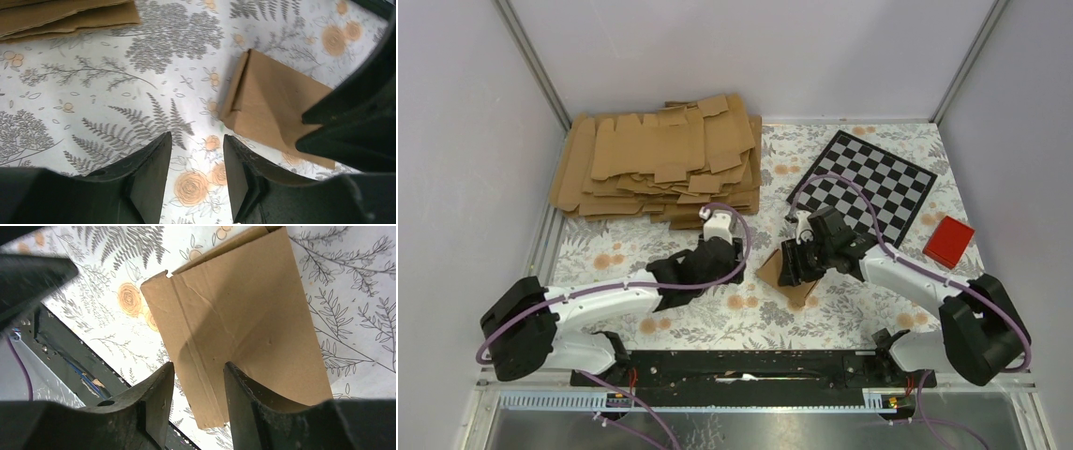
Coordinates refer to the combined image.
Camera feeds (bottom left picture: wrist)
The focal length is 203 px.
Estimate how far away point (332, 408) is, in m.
0.033
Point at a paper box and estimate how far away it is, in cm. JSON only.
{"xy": [242, 310], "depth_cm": 13.7}
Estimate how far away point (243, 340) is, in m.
0.141
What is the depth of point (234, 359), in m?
0.147
